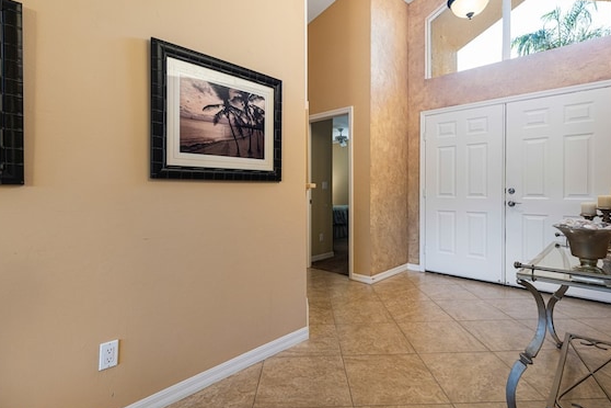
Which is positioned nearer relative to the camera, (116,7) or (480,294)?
(116,7)

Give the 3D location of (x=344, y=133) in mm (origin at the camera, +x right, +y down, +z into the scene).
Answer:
(1030, -1851, 8034)

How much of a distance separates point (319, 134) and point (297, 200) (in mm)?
2798

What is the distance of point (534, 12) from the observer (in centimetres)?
321

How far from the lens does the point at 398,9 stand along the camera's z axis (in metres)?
3.91

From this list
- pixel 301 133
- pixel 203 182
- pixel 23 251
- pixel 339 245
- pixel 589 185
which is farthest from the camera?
pixel 339 245

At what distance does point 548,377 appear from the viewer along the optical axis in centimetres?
175

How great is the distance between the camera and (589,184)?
283 cm

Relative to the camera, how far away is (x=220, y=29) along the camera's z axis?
177 cm

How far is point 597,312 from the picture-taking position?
8.58ft

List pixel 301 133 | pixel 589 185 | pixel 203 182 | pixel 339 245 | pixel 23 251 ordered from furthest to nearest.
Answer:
1. pixel 339 245
2. pixel 589 185
3. pixel 301 133
4. pixel 203 182
5. pixel 23 251

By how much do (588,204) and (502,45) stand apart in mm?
2453

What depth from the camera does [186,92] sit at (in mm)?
1614

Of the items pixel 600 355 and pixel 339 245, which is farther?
pixel 339 245

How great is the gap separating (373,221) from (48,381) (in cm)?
300

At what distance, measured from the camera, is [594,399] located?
5.07ft

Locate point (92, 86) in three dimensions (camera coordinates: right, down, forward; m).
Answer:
(-0.90, -0.50, 1.35)

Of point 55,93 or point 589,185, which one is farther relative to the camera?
point 589,185

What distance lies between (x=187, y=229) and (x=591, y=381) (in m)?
2.39

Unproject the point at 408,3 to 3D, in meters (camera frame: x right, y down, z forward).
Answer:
(1.39, -2.68, 4.05)

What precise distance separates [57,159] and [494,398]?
233 cm

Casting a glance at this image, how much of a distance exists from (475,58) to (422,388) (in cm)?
359

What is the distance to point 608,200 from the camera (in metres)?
1.72
